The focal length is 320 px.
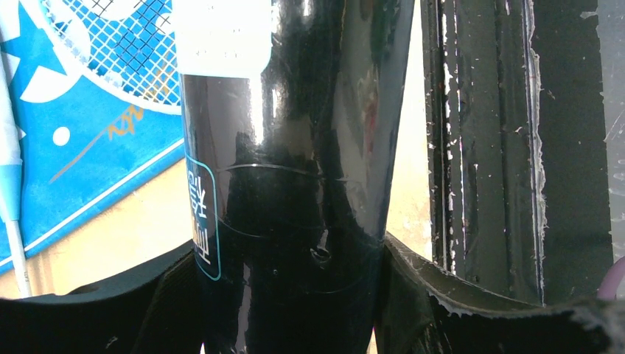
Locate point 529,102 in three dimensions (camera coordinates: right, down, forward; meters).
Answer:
(0.159, -0.058, 0.235)

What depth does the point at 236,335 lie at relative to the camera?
92 millimetres

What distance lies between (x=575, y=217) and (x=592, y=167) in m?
0.038

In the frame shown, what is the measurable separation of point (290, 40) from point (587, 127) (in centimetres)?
26.0

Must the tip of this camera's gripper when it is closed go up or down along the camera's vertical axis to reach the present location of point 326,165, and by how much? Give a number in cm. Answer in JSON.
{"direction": "up", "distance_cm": 2.8}

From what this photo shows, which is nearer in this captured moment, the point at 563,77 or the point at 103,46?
the point at 563,77

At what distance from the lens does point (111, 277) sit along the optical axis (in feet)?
0.274

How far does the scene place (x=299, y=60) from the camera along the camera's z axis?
0.067m

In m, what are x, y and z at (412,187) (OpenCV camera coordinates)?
(0.074, 0.006, 0.245)

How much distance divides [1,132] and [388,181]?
0.320m

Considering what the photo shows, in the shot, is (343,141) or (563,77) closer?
(343,141)

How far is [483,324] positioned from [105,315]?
74 mm

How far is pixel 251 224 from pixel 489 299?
60 millimetres

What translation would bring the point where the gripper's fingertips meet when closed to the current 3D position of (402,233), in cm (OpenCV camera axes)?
(7.3, 1.6, 9.4)

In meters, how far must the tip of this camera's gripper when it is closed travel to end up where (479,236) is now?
0.156

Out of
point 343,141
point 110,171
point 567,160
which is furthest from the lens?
point 110,171

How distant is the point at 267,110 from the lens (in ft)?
0.232

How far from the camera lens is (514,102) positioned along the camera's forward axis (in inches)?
9.34

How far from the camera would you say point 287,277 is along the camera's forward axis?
8.2cm

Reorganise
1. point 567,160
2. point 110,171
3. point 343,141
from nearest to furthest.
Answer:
point 343,141, point 567,160, point 110,171

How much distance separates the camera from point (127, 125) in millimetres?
256

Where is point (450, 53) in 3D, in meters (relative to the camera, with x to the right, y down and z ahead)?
(0.105, -0.099, 0.247)

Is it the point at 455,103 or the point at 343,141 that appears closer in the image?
the point at 343,141

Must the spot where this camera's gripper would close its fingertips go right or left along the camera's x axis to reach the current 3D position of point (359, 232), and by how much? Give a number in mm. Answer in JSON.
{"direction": "right", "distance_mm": 19}

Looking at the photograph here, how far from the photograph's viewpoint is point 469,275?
233mm

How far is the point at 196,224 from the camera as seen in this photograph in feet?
0.293

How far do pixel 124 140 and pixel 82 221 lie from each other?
2.92 inches
